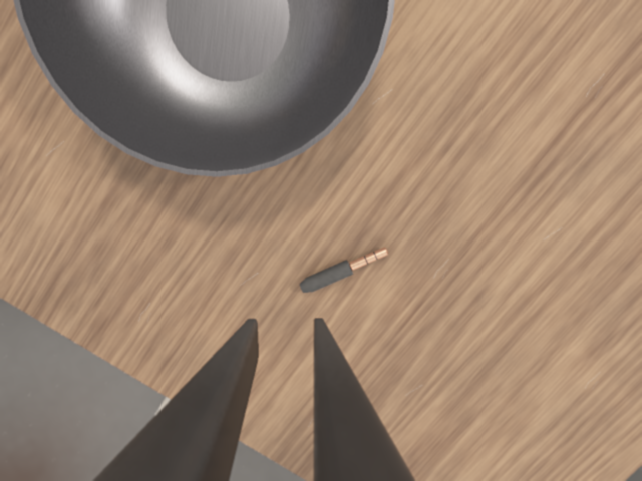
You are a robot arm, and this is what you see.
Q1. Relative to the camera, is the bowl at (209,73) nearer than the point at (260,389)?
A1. yep

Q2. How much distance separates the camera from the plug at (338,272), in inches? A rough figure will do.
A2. Approximately 12 inches.

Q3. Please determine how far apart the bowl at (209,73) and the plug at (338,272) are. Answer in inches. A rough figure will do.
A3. I'd say 6 inches.

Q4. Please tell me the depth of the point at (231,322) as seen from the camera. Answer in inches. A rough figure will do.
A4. Approximately 12 inches.

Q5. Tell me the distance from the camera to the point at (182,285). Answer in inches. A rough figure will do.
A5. The camera is 12 inches from the point at (182,285).

